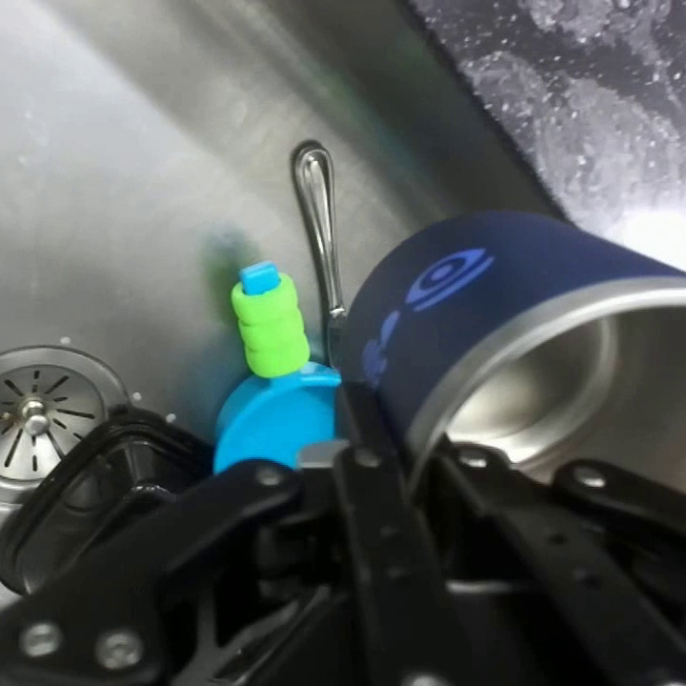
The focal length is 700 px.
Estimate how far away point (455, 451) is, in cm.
13.2
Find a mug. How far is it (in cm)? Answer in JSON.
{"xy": [495, 276], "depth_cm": 13.9}
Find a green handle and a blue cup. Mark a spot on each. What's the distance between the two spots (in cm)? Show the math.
Green handle: pixel (272, 328), depth ≈ 37.7 cm
Blue cup: pixel (272, 417), depth ≈ 44.4 cm
Difference in the image plane ≈ 5.5 cm
Depth difference = 44.4 − 37.7 = 6.7 cm
Total distance = √(difference in the image plane² + depth difference²) = √(5.5² + 6.7²) = 8.7 cm
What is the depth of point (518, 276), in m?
0.134
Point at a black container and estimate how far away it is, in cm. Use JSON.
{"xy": [107, 487], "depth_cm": 41.2}
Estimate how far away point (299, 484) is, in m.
0.123
